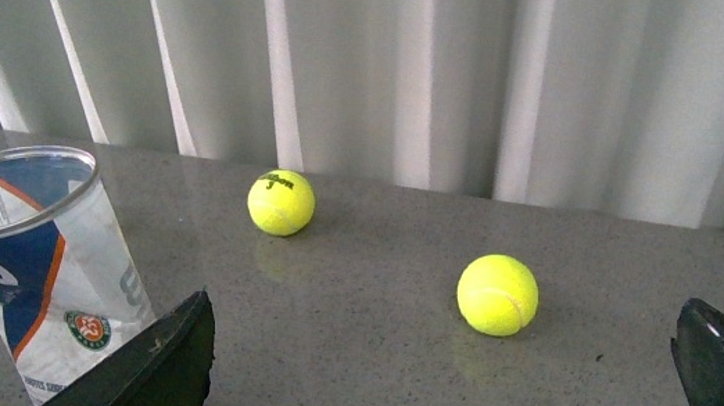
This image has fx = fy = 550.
The separation between the fingertips and the can measures 243 millimeters.
